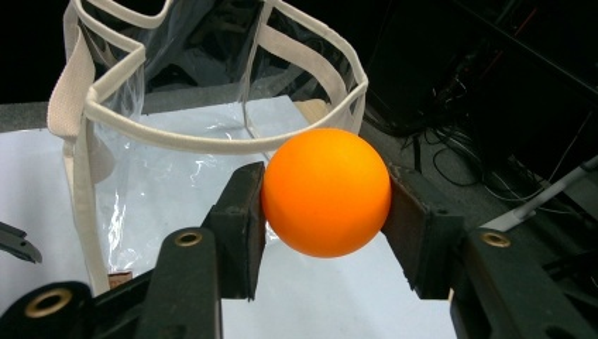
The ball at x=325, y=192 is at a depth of 8 centimeters.
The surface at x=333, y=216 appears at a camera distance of 8 centimeters.
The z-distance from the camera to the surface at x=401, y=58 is 147 centimeters.
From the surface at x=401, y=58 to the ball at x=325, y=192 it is 157 centimeters.
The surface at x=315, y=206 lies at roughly 8 centimeters from the camera.
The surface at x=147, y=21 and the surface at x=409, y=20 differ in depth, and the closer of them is the surface at x=147, y=21.
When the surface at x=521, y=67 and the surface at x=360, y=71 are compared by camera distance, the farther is the surface at x=521, y=67.
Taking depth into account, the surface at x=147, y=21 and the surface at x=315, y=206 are 26 centimeters apart.
